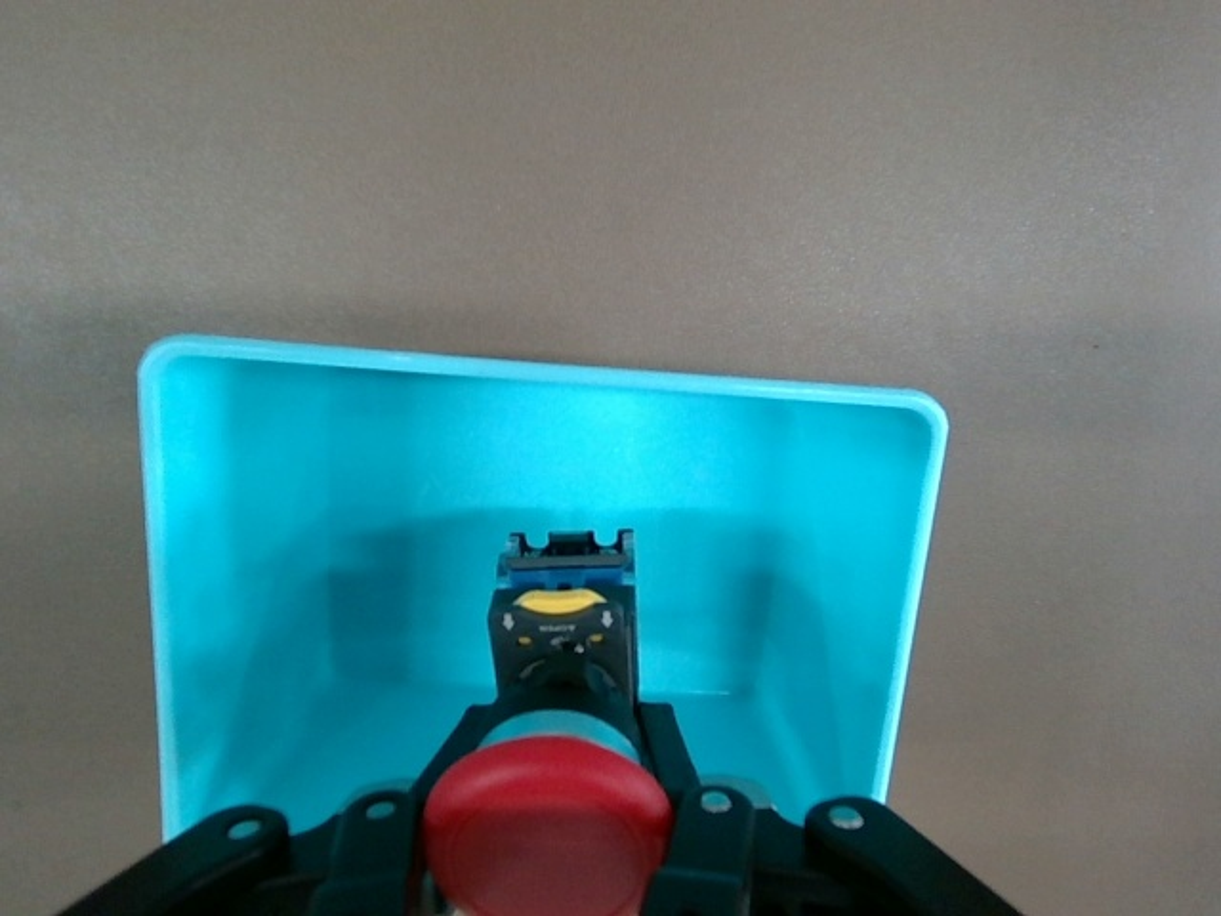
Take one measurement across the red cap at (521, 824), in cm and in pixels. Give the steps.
Physical span ≈ 3.4 cm
Endpoints: (424, 824), (670, 824)
Span in the image = 670 - 424 = 246 px
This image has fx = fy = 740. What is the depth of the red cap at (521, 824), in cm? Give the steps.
Distance from the camera = focal length · physical span / span in the image = 740 · 3.4 / 246 = 10.2 cm
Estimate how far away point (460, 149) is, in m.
0.182
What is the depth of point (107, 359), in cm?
18.8
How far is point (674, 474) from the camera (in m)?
0.202
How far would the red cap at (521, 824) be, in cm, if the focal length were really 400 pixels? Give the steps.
Distance from the camera = focal length · physical span / span in the image = 400 · 3.4 / 246 = 5.5 cm
